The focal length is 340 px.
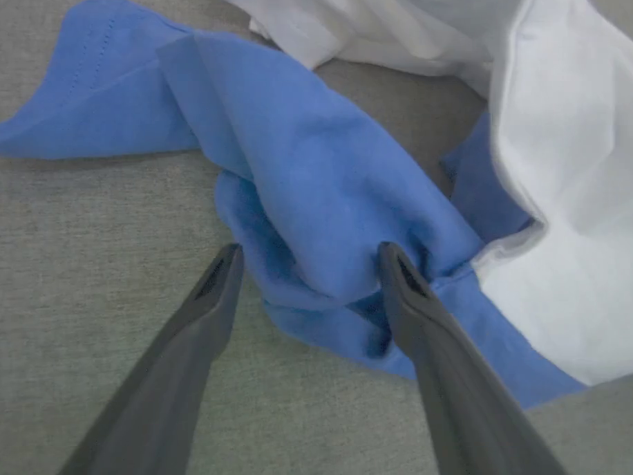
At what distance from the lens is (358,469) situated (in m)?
0.15

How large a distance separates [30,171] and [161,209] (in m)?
0.05

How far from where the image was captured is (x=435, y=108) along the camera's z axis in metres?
0.20

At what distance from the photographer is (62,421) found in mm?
121

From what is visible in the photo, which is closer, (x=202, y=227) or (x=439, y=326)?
(x=439, y=326)

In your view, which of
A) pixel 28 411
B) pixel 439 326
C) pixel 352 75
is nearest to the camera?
pixel 439 326

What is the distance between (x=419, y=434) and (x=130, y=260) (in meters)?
0.15

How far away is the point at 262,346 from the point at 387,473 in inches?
3.25

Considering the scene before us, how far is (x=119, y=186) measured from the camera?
141mm

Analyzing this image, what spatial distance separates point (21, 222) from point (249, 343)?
0.346 ft

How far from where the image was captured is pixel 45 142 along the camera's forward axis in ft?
0.39

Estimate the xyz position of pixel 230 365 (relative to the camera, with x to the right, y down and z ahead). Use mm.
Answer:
(-37, 54, 143)

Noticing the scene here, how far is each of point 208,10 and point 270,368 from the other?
0.18m

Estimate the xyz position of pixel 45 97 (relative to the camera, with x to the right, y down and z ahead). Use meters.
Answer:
(-0.107, -0.055, 0.124)

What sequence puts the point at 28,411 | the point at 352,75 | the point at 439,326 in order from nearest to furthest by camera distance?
1. the point at 439,326
2. the point at 28,411
3. the point at 352,75

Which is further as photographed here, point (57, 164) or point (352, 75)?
point (352, 75)

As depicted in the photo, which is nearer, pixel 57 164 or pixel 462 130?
pixel 57 164

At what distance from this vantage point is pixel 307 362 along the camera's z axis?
154 millimetres

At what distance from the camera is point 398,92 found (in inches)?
7.81

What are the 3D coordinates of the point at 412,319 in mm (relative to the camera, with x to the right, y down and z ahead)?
(25, 22, 92)

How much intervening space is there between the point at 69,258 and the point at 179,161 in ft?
0.20

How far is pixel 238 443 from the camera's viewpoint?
5.48 inches

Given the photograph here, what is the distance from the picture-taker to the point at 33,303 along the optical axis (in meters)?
0.12
